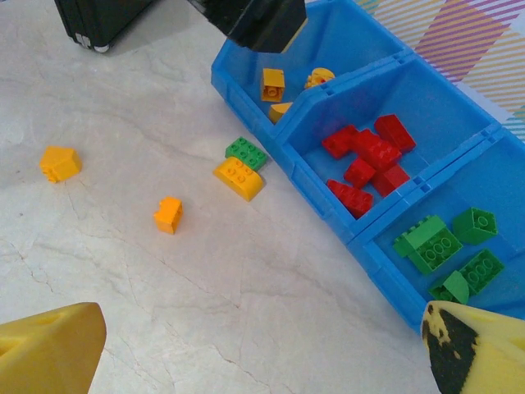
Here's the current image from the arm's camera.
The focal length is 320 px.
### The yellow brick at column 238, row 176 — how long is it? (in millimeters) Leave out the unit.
59

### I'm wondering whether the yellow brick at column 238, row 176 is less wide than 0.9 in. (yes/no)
No

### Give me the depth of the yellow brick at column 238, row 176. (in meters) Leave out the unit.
0.411

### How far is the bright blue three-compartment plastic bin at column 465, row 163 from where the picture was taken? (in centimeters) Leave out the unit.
35.5

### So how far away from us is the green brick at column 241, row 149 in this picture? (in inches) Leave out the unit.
17.1

